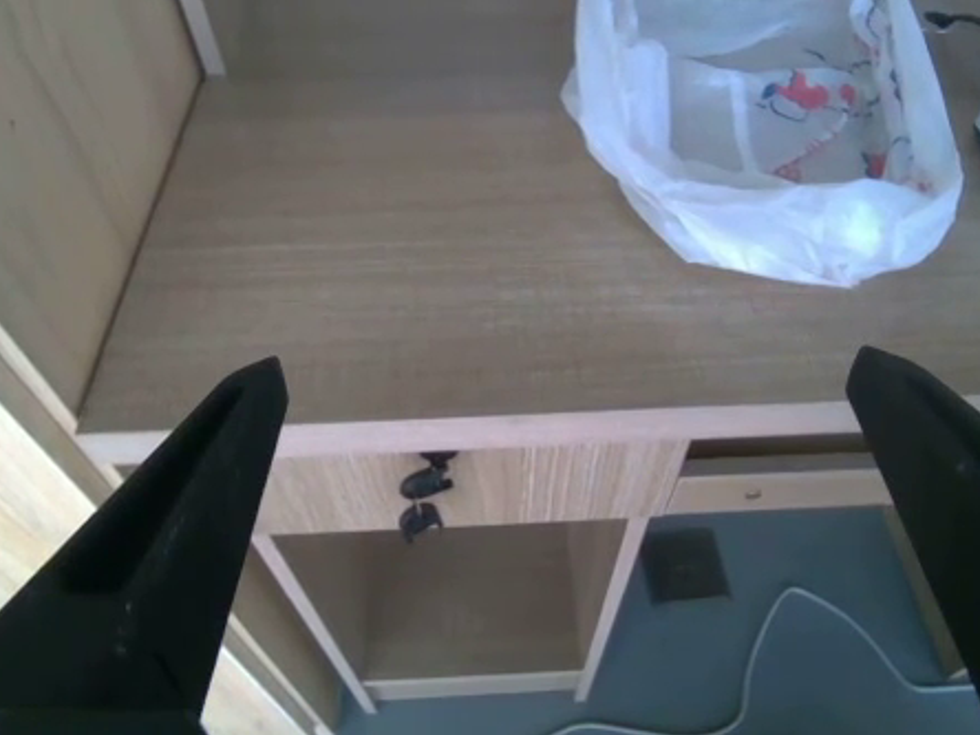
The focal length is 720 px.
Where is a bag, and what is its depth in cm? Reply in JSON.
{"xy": [775, 131], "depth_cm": 49.0}
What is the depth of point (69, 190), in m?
0.359
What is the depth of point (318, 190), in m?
0.461
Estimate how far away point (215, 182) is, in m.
0.465
